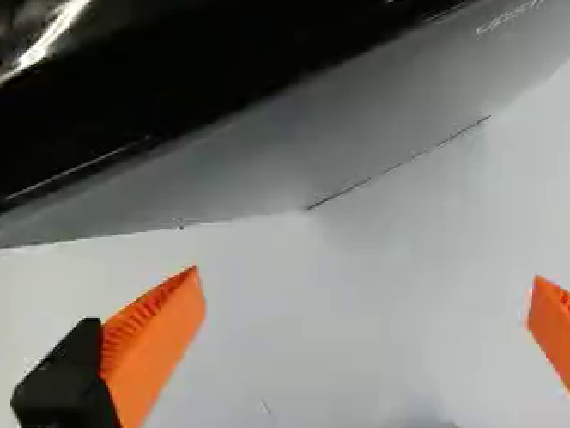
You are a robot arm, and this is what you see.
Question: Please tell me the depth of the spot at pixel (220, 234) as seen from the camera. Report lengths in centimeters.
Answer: Roughly 93.0 centimeters.

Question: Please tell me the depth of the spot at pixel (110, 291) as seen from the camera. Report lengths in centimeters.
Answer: Roughly 94.6 centimeters.

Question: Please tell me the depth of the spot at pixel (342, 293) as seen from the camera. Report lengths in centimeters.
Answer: Roughly 89.9 centimeters.

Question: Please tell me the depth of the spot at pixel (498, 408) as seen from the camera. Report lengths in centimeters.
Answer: Roughly 84.9 centimeters.

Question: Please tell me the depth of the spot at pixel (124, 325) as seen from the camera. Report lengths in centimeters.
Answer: Roughly 15.5 centimeters.

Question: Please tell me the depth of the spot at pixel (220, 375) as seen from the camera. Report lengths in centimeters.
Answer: Roughly 93.7 centimeters.

